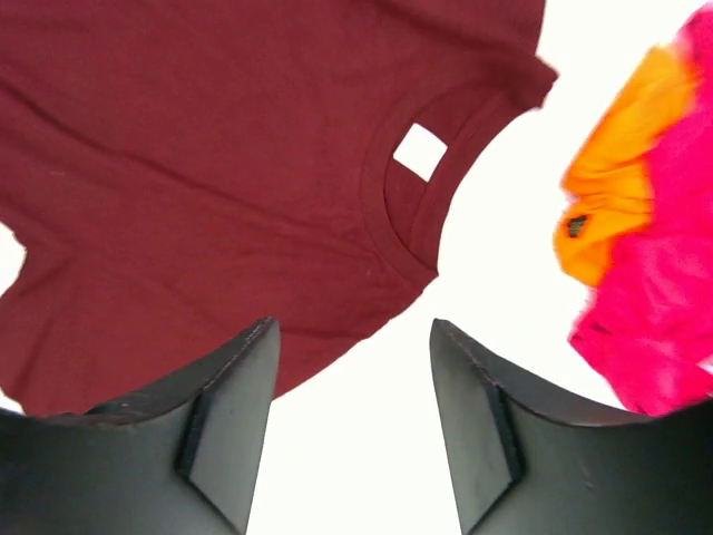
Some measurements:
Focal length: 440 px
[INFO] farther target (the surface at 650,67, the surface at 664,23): The surface at 664,23.
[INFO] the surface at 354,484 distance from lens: 37.5 centimeters.
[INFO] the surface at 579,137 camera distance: 34.2 centimeters.
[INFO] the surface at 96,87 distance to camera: 31.5 centimeters.
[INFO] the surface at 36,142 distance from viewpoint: 31.6 centimeters.
